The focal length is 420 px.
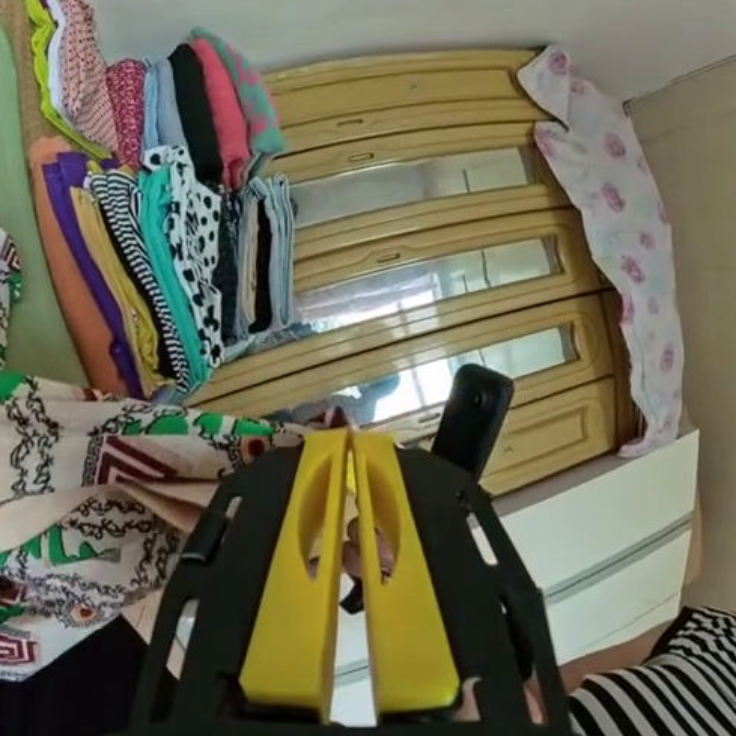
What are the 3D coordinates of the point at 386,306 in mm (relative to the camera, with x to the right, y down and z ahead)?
(63, -214, 1476)

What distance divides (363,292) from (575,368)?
93.0 cm

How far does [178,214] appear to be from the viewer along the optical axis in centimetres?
57.5

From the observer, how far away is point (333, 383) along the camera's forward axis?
1459 millimetres

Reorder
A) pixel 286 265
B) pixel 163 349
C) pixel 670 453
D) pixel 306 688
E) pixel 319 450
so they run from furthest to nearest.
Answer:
pixel 670 453
pixel 286 265
pixel 163 349
pixel 319 450
pixel 306 688

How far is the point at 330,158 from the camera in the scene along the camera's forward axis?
4.363ft

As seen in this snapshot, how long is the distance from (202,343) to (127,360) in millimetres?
114

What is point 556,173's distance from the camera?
4.781ft

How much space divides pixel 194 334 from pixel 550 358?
144.3 centimetres

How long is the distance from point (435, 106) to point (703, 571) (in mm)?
2777

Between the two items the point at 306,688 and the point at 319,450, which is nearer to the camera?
the point at 306,688

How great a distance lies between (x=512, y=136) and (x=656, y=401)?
124.6cm

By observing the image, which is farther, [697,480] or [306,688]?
[697,480]

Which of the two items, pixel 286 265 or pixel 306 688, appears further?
pixel 286 265

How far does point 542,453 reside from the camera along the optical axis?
1682 mm

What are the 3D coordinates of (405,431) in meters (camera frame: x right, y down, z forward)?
(0.136, 0.223, 1.506)

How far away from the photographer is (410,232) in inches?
57.21

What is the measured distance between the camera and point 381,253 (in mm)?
1444

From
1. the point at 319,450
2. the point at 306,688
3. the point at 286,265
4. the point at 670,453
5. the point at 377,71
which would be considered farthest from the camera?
the point at 670,453

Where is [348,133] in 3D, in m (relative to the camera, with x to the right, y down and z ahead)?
(-0.057, -0.790, 1.336)

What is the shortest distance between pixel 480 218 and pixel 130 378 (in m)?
1.328

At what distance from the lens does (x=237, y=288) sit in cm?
96.5

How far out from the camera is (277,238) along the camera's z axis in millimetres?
1011
